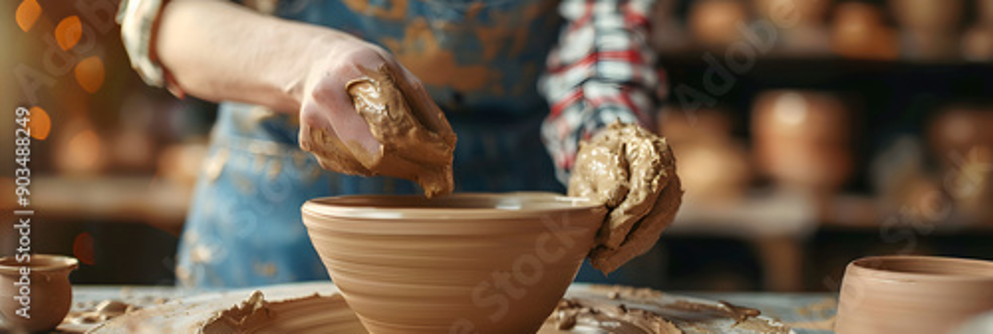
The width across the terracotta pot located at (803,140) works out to 6.7 inches.
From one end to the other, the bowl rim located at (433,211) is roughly 8.1 inches.
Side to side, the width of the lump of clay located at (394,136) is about 2.5 inches.
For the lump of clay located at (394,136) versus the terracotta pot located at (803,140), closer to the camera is the lump of clay.
